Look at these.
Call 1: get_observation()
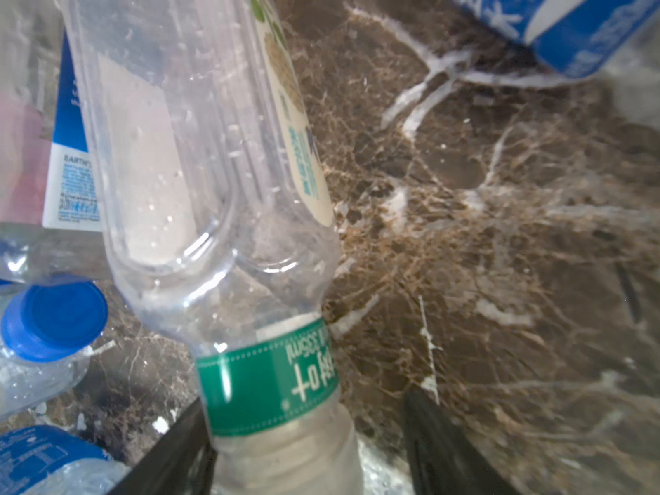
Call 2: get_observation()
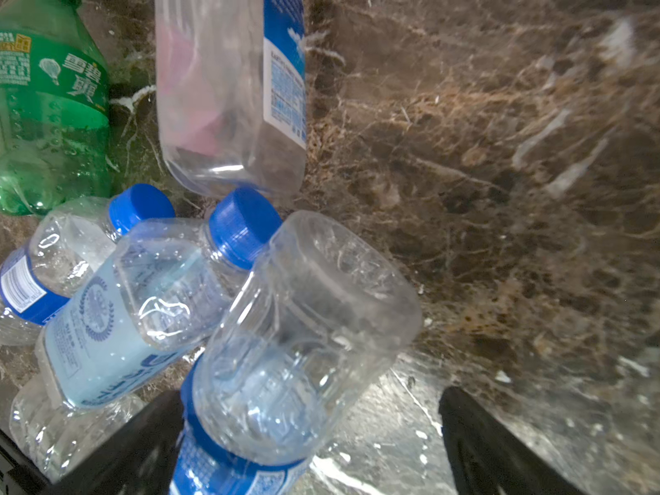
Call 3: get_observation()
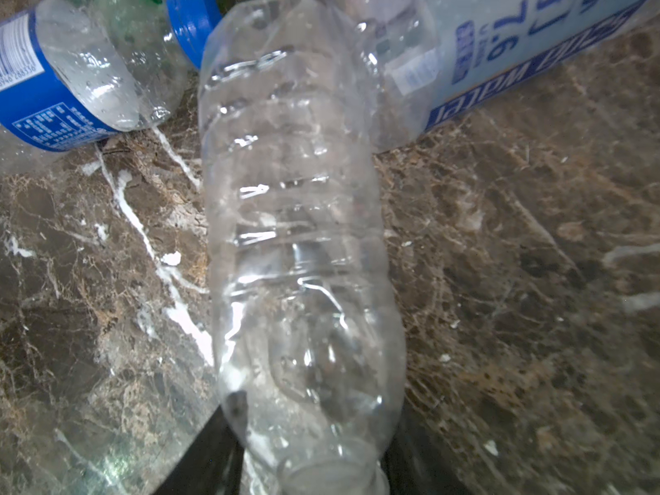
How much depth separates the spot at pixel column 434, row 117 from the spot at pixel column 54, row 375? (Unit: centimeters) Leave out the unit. 5.1
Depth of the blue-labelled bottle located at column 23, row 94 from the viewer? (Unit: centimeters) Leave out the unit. 11.6
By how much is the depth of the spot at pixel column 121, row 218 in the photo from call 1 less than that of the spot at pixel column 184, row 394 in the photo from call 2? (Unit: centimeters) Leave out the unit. 2.6
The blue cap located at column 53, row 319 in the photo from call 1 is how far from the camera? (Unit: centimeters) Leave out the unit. 10.4
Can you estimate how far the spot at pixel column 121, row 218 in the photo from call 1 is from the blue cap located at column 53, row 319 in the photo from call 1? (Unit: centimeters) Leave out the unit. 7.7
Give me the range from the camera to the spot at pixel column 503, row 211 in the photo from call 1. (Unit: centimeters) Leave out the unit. 9.3
